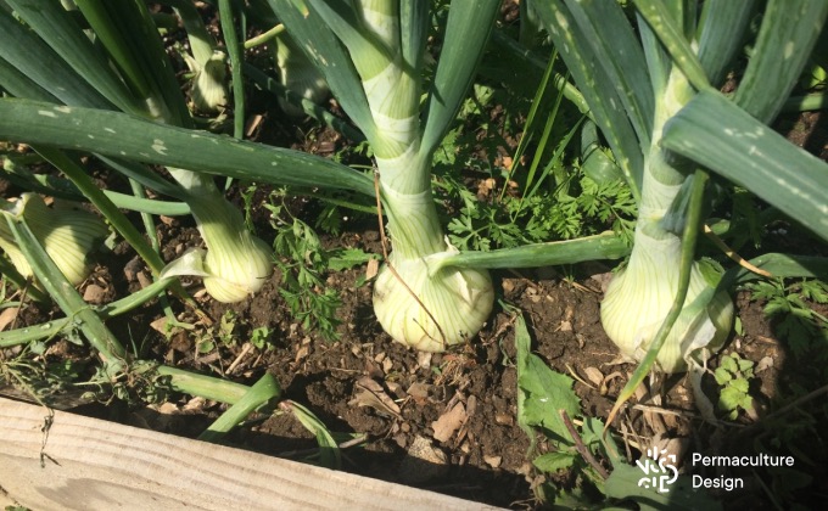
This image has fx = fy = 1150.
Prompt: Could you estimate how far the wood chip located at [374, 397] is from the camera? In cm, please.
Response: 84.8

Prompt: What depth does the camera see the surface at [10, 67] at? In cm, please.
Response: 72.2

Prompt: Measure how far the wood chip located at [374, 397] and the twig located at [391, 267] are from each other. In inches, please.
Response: 4.0

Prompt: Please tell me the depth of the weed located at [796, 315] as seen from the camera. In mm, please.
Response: 797

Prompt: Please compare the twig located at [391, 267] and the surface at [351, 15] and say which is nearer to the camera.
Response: surface at [351, 15]

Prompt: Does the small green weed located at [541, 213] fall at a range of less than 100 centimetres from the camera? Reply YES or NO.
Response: YES

